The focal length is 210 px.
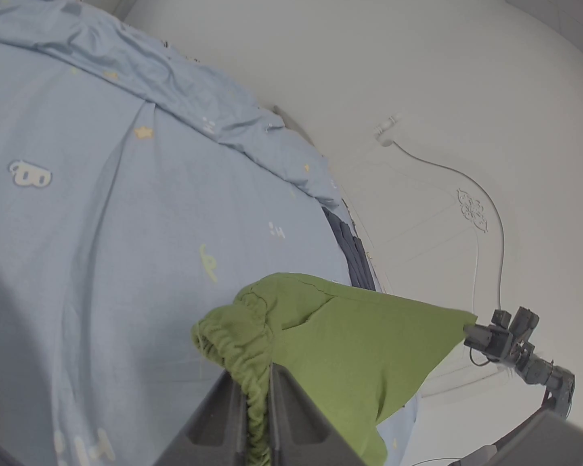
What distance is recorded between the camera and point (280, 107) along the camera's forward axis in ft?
4.781

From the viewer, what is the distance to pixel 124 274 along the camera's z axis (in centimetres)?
15.4

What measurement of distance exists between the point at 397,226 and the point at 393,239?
64 millimetres

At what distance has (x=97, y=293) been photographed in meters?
0.124

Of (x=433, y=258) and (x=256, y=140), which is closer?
(x=256, y=140)

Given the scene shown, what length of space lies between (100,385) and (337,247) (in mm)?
669

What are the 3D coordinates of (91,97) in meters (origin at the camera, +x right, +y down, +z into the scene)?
(-0.300, -0.230, 0.206)

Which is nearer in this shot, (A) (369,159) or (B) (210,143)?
(B) (210,143)

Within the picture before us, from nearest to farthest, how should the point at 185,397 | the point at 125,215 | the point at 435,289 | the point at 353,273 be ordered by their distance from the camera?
the point at 185,397 < the point at 125,215 < the point at 353,273 < the point at 435,289

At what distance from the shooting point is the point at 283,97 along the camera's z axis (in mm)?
1398

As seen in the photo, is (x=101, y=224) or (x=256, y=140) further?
(x=256, y=140)

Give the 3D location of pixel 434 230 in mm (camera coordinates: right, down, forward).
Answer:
(668, -22, 904)

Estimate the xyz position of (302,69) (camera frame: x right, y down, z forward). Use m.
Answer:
(0.110, -1.119, 1.262)

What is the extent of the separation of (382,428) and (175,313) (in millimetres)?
559

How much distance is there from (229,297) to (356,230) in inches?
39.70

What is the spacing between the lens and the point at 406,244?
3.174 ft

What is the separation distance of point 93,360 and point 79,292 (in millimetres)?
57

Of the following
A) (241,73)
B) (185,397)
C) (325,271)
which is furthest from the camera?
(241,73)

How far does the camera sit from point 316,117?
63.90 inches

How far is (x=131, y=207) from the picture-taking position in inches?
7.64

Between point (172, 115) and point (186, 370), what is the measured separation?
17.78 inches

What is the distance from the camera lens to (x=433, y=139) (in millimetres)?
1009

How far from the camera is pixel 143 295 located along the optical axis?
0.523ft
